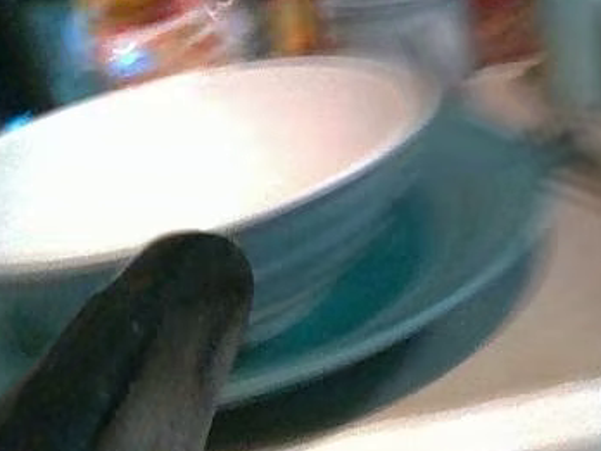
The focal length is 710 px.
Ranking the white bowl at [177, 175] and the teal plate at [408, 277] by distance from the camera, which comes out farther? The white bowl is farther.
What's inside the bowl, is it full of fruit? No fruit, the bowl looks empty.
Which is further into the scene, the spot at [460, 230] or the spot at [358, 211]? Probably the spot at [460, 230].
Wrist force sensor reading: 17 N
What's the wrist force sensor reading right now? The wrist force sensor reads 17 N.
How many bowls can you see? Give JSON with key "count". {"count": 1}
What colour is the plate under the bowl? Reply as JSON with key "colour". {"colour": "teal"}
Distance of the spot at [591, 31] from the lens? Roughly is fine. Maybe 348 mm.
